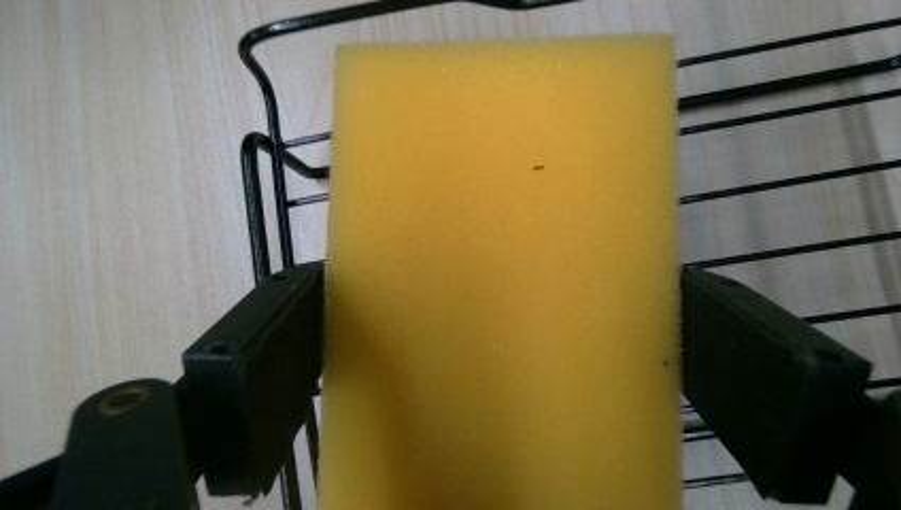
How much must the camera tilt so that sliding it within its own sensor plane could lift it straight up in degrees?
83 deg
